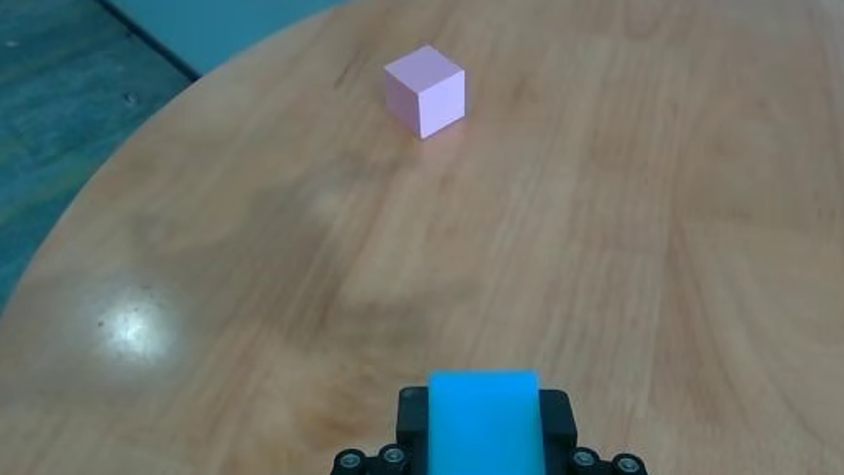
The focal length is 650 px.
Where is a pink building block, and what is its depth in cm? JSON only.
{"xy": [426, 82], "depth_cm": 32.3}
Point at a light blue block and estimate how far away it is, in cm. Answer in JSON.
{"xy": [483, 415], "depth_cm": 16.4}
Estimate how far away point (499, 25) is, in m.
0.41
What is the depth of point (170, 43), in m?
1.47
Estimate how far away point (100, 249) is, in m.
0.30
